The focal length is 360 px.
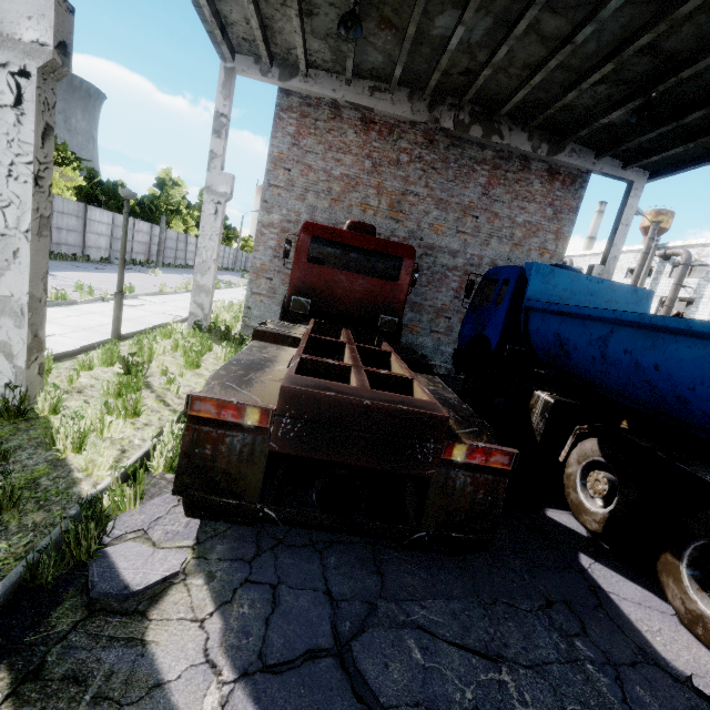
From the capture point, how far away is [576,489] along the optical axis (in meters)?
5.13

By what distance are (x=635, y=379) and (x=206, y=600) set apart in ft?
18.4

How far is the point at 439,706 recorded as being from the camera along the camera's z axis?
229 centimetres

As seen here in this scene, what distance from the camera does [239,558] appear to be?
3.14 metres

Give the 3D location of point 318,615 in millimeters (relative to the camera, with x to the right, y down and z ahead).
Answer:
(-278, 2008, 2740)

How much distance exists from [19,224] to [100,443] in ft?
9.14

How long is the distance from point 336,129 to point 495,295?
7.43 metres

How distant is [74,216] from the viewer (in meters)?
23.3

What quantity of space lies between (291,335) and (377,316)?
3200 millimetres

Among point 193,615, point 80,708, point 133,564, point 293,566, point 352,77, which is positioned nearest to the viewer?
point 80,708

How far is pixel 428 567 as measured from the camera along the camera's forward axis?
11.6 feet

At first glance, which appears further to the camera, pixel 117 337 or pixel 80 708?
pixel 117 337

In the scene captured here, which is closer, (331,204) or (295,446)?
(295,446)

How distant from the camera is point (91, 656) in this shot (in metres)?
2.19

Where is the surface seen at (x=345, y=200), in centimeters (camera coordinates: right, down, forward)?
(-31, -509, 1167)

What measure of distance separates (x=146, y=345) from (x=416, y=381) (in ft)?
21.7

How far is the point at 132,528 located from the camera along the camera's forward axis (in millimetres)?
3172

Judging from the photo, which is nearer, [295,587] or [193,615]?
[193,615]

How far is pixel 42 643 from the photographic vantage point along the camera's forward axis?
2197 mm

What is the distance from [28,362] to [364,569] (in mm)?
4915

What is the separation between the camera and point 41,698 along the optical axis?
6.40 feet

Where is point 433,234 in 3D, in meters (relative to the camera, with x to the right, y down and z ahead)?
(2.66, -4.10, 12.09)

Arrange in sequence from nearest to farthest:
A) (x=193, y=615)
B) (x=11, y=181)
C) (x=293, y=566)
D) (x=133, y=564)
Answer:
(x=193, y=615) → (x=133, y=564) → (x=293, y=566) → (x=11, y=181)
